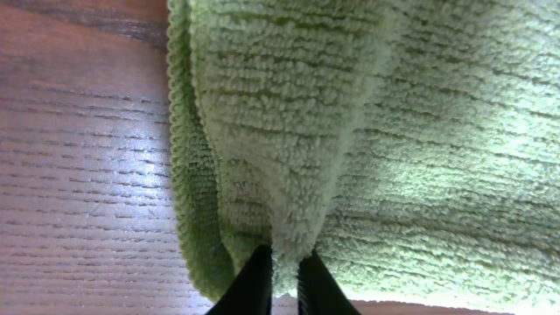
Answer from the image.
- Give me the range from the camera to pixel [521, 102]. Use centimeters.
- ~8.0 cm
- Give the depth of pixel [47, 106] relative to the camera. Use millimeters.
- ~73 mm
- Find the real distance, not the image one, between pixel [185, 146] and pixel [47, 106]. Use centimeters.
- ~3.6 cm
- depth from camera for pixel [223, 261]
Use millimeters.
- ~94 mm
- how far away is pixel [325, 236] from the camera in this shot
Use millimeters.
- ~93 mm
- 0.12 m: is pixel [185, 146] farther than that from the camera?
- nope
